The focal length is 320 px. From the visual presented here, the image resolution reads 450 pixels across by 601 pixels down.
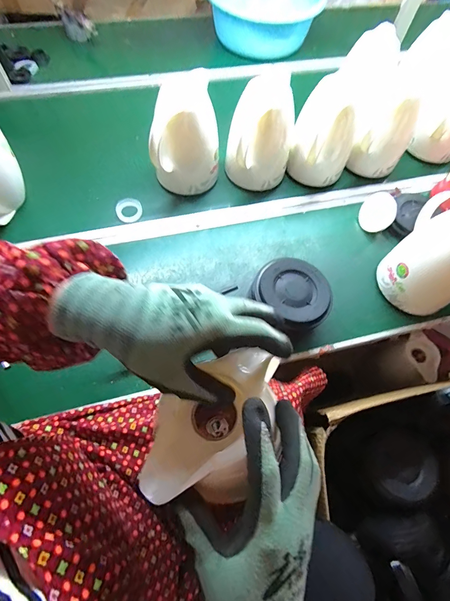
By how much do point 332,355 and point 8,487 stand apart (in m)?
0.881

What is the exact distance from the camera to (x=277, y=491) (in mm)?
224

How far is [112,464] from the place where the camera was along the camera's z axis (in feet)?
1.312

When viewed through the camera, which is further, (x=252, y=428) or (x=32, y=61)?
(x=32, y=61)

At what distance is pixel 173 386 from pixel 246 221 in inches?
22.30

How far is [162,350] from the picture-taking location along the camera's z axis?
23.3 centimetres

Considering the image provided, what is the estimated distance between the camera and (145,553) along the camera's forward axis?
34.9 cm

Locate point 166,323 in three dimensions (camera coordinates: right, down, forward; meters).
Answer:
(-0.043, 0.017, 0.235)

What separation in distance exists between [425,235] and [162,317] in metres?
0.563

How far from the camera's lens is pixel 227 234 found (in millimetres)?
718

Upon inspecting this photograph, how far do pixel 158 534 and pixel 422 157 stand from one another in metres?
1.033

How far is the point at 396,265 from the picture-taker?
2.047 feet

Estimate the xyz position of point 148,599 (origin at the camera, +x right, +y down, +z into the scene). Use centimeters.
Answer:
(-8.0, 31.2, 33.1)

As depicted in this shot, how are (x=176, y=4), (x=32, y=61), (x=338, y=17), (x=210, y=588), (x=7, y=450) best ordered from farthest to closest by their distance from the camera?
(x=176, y=4)
(x=338, y=17)
(x=32, y=61)
(x=7, y=450)
(x=210, y=588)

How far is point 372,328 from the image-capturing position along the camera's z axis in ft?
2.121

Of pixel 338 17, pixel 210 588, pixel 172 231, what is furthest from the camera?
pixel 338 17

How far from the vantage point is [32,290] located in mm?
238

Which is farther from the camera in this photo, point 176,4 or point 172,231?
point 176,4

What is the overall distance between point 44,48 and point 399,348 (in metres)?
1.225

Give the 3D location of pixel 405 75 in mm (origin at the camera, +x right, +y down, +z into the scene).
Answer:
(469, -586, 823)

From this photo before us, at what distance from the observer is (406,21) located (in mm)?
997

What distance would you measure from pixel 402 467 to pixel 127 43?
130.7cm
